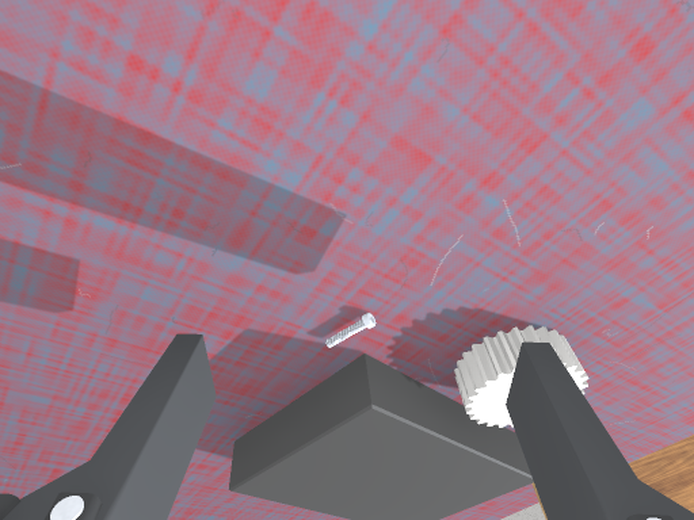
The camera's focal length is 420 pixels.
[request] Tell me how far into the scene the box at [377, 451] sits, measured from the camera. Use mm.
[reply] Maybe 152 mm.
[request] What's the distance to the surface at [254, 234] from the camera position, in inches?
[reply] Somewhere near 4.3 in.
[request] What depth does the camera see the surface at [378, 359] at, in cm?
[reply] Estimated at 15.0 cm.
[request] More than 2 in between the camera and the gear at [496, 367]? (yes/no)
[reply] yes
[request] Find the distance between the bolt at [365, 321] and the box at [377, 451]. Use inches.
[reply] It comes to 2.2 in.
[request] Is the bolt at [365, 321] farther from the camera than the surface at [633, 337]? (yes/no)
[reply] no
